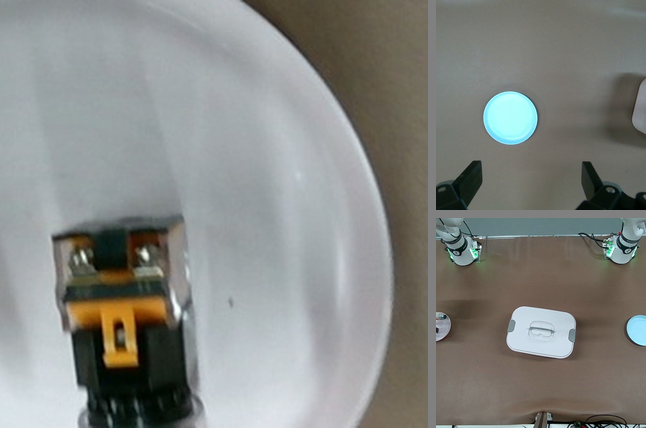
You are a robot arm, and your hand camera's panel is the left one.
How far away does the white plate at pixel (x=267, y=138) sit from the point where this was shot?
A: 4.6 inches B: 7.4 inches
B
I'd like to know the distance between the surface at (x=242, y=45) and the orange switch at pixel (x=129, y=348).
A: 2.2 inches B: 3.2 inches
B
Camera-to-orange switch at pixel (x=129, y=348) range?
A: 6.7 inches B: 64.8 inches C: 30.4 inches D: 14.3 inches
A
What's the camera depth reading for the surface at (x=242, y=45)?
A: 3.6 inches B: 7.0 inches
B
